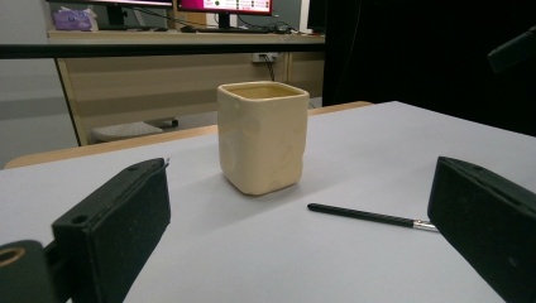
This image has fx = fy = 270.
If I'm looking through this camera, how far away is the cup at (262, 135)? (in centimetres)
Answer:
26.5
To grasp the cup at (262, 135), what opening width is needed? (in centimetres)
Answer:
9.4
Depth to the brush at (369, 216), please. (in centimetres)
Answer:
26.9
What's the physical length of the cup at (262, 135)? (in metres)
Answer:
0.135
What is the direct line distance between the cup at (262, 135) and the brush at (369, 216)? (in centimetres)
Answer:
13.2
